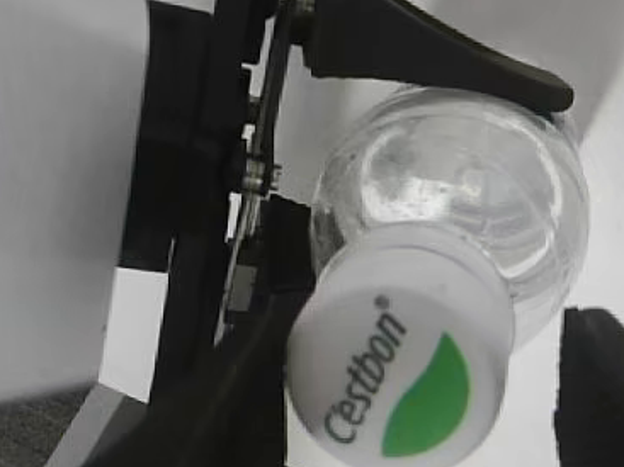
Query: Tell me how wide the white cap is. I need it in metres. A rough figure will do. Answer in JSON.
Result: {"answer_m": 0.03}
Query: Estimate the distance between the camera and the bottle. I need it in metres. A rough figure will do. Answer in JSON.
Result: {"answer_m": 0.12}
